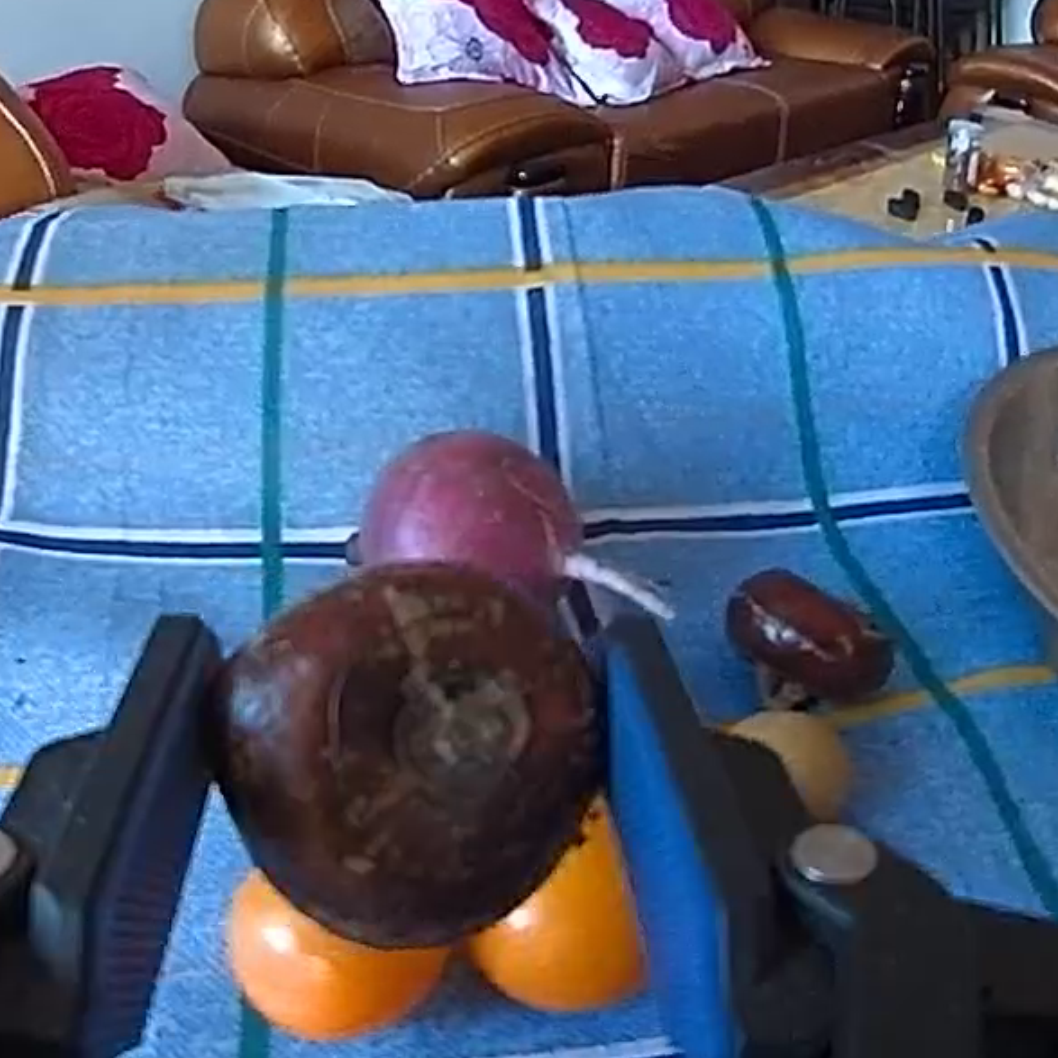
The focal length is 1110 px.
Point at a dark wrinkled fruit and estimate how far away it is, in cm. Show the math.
Position in the image: (410, 743)
Edge pixels: (245, 837), (587, 666)
Size in the image = √((587 - 245)² + (837 - 666)²) = 382 px
Real size ≈ 3.8 cm
Depth = focal length · real size / size in the image = 1110 · 3.8 / 382 = 11.0 cm
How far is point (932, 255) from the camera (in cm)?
32.8
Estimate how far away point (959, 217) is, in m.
1.56
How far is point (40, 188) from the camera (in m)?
1.13
